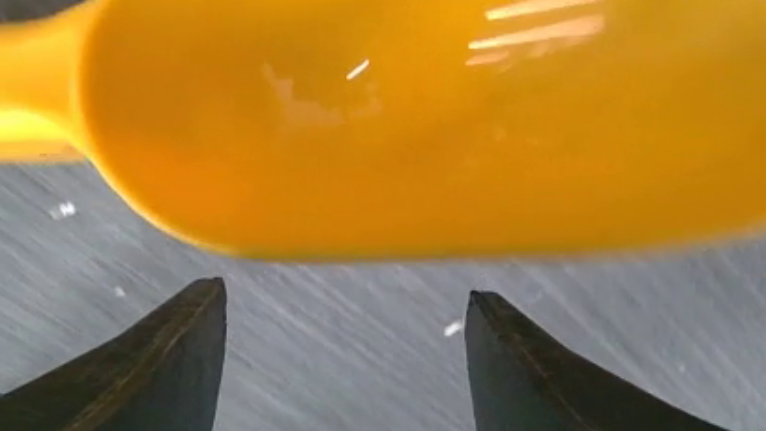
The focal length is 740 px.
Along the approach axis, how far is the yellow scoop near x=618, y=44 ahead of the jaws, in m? 0.022 m ahead.
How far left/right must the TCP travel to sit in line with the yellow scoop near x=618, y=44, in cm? 4.8 cm right or so.
